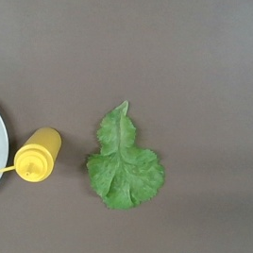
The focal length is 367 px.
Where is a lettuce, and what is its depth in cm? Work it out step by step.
Position in the image: (124, 160)
Endpoints: (99, 125), (141, 202)
Size in the image = √((141 − 99)² + (202 − 125)²) = 88 px
Physical size ≈ 14.2 cm
Depth = focal length × physical size / size in the image = 367 × 14.2 / 88 = 59.2 cm
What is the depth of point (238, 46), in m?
0.561
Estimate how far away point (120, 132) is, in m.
0.562
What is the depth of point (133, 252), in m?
0.613
